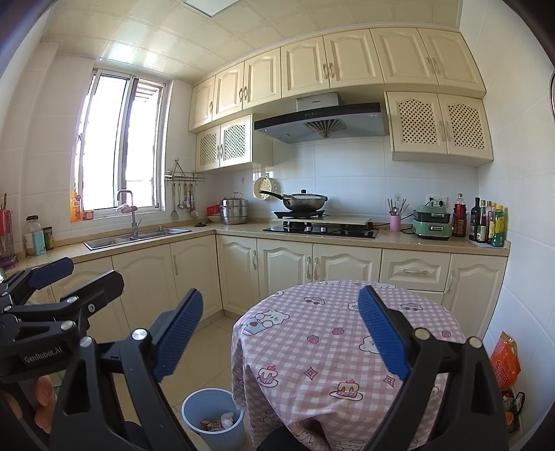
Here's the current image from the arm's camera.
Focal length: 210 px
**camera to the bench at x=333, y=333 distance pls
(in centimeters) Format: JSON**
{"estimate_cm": 44.1}

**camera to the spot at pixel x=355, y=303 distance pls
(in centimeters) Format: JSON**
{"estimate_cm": 58.1}

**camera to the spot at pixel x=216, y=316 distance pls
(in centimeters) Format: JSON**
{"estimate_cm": 167.7}

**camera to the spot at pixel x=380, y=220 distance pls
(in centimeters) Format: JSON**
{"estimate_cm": 153.2}

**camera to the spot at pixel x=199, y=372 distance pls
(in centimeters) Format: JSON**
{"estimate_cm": 103.7}

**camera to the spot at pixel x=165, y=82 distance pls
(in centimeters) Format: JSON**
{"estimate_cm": 160.0}

